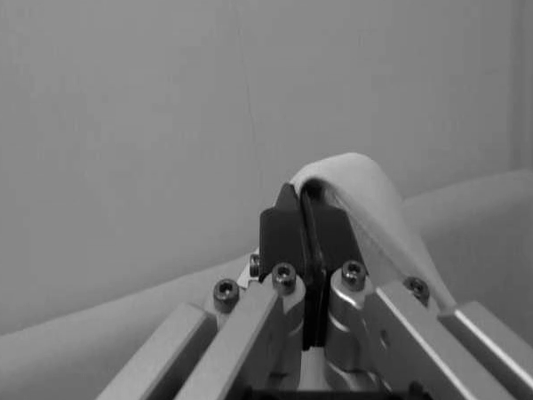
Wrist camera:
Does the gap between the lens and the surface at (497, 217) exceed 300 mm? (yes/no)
Yes.
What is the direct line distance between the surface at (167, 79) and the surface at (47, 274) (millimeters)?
422
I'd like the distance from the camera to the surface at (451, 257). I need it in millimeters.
626
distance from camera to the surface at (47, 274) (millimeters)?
641
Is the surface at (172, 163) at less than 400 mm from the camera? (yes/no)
No.
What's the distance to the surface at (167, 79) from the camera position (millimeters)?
619
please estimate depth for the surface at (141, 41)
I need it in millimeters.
598
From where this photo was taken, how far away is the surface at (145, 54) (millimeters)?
603
